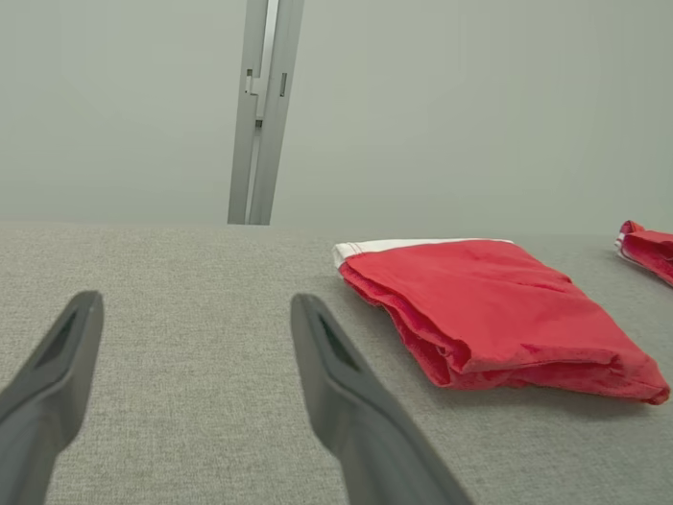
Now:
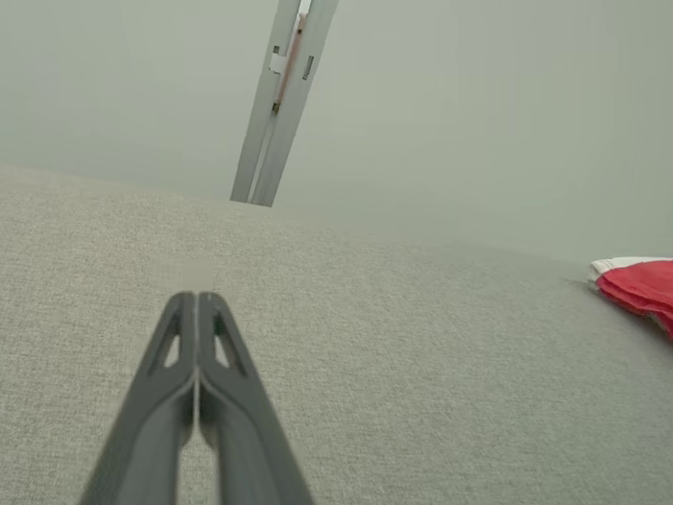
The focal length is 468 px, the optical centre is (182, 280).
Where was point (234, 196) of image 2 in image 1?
[231, 218]
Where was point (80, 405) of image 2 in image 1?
[82, 446]
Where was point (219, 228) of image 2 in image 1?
[209, 253]
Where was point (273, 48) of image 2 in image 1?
[246, 71]
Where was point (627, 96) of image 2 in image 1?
[606, 61]
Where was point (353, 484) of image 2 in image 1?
hidden
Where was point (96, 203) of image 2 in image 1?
[88, 246]
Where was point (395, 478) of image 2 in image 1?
hidden
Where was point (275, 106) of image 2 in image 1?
[257, 126]
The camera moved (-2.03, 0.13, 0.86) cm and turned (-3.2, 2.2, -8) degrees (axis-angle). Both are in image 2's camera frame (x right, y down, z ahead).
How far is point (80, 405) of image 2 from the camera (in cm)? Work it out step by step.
In image 1: (82, 446)
Lens distortion: small
Without the rotation = (82, 446) rotated by (3.2, -2.2, 8) degrees = (45, 402)
Shift in x = 45 − 80 = -35 px
Pixels from centre = 45 − 182 = -137 px
Depth = (focal length × move right − pixels from centre × move ahead) ÷ shift = (468 × (-2.03) − (-137) × 0.86) ÷ (-35) = (-950.04 − (-117.82)) ÷ (-35) = -832.22 ÷ (-35) = 23.8 cm
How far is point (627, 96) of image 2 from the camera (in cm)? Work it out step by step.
In image 1: (606, 61)
Lens distortion: too large to triangulate
Depth by eye ≈ 74.8 cm
